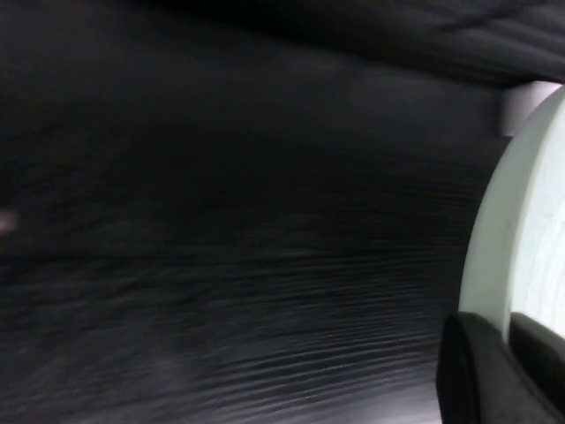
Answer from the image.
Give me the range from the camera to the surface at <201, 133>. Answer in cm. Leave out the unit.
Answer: 30.3
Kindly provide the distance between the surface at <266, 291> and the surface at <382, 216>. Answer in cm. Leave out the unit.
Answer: 10.6
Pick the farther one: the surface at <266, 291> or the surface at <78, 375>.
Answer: surface at <266, 291>
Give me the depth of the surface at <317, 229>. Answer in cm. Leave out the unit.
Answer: 34.3
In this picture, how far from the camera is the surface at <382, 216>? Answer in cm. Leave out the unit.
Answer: 37.3
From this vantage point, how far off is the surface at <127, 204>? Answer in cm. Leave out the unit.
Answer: 27.7
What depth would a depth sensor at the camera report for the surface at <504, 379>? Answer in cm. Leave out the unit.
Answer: 8.4
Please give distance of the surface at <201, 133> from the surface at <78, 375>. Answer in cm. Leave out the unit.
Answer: 14.2
